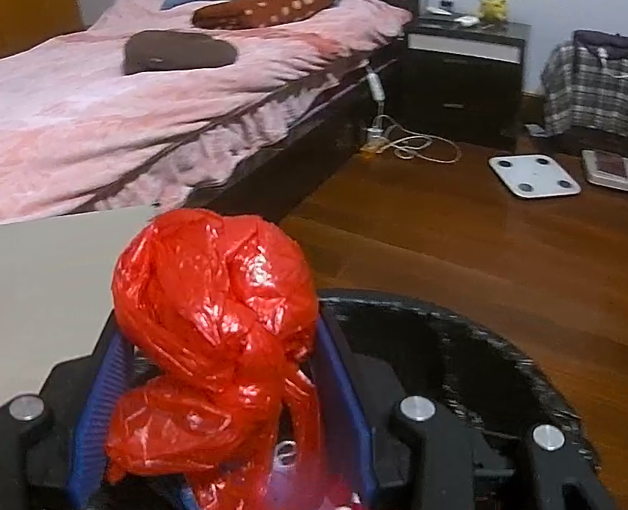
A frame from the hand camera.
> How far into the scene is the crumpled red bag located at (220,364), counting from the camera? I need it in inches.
About 3.8 in.
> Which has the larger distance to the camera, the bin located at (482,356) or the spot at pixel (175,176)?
That's the spot at pixel (175,176).
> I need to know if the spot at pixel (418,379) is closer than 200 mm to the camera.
no
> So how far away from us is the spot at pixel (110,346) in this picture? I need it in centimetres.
I'd say 9.1 cm.
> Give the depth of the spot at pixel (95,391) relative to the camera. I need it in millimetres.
I'd estimate 78 mm.
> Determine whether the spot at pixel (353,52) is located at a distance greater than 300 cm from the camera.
no
